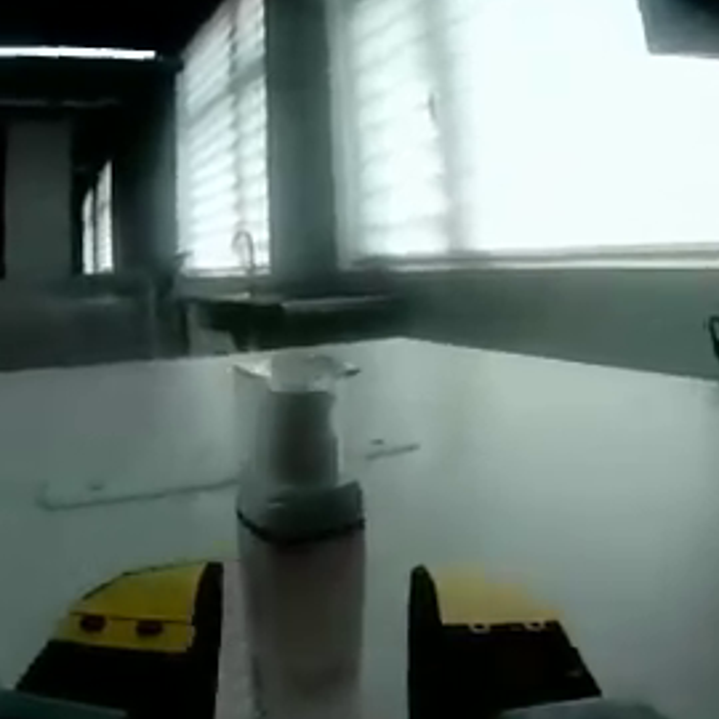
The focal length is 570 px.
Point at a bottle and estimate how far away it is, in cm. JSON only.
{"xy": [299, 501], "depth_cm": 12.8}
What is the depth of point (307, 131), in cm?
241.8
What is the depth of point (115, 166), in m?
5.250
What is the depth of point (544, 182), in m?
1.345
